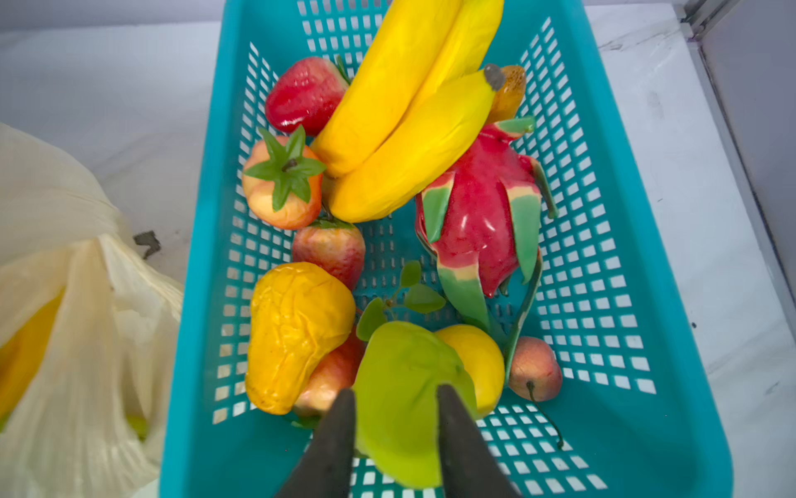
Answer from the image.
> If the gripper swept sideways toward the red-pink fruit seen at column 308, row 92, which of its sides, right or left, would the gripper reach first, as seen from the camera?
right
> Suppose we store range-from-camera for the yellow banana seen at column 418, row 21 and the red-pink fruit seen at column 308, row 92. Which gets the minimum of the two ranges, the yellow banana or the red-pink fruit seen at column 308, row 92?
the yellow banana
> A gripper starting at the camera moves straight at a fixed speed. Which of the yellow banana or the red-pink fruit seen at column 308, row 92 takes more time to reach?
the red-pink fruit
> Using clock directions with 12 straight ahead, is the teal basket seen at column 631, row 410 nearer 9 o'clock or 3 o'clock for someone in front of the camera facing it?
9 o'clock
